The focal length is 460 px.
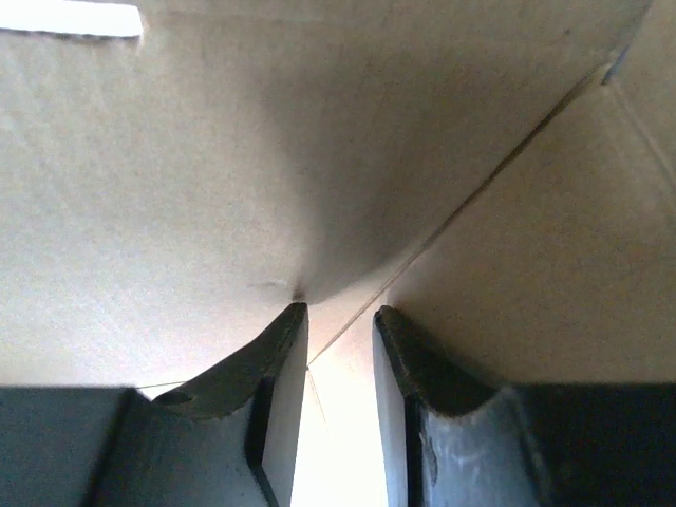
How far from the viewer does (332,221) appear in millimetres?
113

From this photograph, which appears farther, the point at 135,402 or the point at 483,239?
the point at 483,239

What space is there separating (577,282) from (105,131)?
9.2 centimetres

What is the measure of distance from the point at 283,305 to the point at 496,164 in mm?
85

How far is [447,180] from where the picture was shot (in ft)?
0.347

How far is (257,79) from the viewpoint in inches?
2.87

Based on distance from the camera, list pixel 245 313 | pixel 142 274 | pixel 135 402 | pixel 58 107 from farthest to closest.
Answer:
pixel 245 313, pixel 142 274, pixel 58 107, pixel 135 402

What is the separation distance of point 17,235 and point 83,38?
5.7 centimetres

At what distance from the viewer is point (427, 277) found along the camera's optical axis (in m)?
0.133

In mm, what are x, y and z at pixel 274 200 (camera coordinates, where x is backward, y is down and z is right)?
(-102, -12, -14)

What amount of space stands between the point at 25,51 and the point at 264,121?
0.116 ft

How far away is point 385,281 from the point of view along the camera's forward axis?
15.0 cm

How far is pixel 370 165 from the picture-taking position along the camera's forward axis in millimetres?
97

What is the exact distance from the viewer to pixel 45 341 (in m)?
0.150

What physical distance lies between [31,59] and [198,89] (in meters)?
0.023

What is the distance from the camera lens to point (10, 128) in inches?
2.96

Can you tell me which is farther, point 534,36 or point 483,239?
point 483,239

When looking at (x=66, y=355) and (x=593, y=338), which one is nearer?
(x=593, y=338)

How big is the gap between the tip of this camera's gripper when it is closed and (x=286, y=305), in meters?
0.018

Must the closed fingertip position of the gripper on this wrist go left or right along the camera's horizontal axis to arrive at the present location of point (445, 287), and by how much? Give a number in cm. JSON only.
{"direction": "right", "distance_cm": 3.0}

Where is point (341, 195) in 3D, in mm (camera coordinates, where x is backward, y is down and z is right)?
(-105, -13, 1)

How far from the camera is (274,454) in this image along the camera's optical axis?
0.086 metres

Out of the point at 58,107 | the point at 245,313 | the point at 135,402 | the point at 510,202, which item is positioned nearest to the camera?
the point at 135,402

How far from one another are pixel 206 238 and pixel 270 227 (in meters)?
0.016

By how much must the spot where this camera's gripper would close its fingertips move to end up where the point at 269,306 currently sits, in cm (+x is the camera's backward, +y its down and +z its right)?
(-0.5, -0.2, -2.3)

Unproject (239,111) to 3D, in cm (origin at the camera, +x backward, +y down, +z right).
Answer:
(-7.8, -2.4, -1.7)
